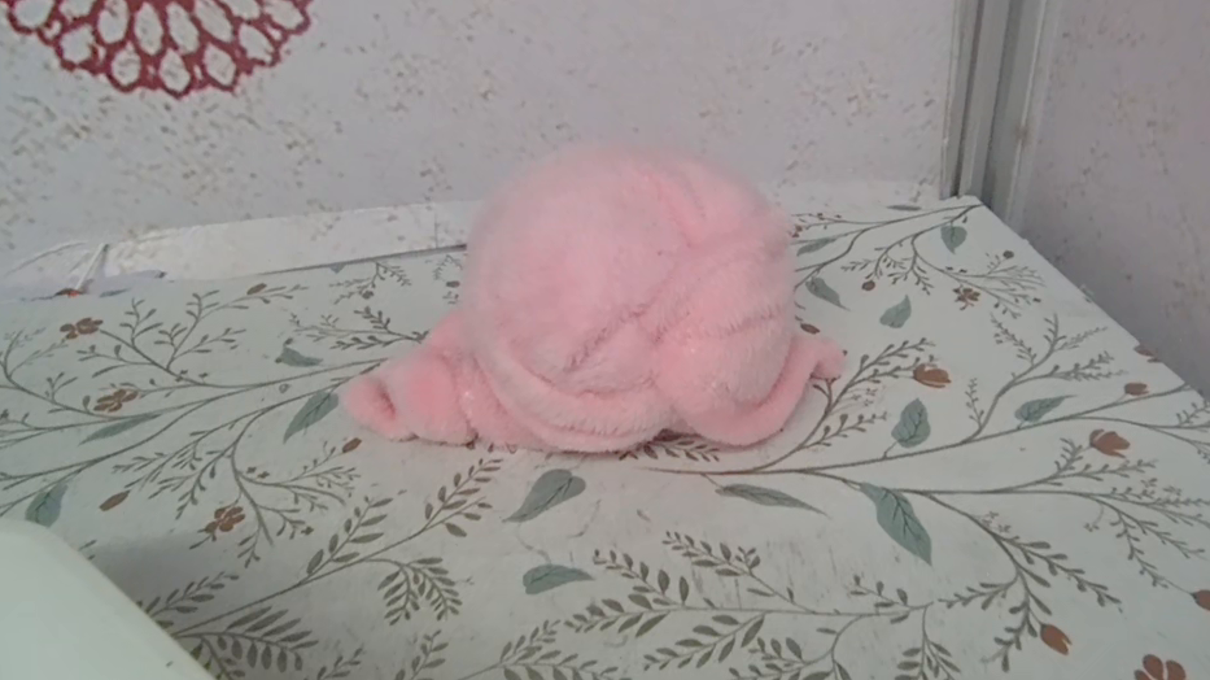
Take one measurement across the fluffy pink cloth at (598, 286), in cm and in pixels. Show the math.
Physical size: about 11.1 cm
Edge pixels: (589, 453), (606, 149)
Size in pixels = sqrt((606 - 589)^2 + (453 - 149)^2) = 304 px
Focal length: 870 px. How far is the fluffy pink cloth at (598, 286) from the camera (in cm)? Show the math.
Depth = focal length * physical size / size in pixels = 870 * 11.1 / 304 = 31.8 cm
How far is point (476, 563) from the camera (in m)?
0.300
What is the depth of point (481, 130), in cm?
51.1
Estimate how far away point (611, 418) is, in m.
0.314
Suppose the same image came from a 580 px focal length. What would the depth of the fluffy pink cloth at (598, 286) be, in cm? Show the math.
Depth = focal length * physical size / size in pixels = 580 * 11.1 / 304 = 21.2 cm
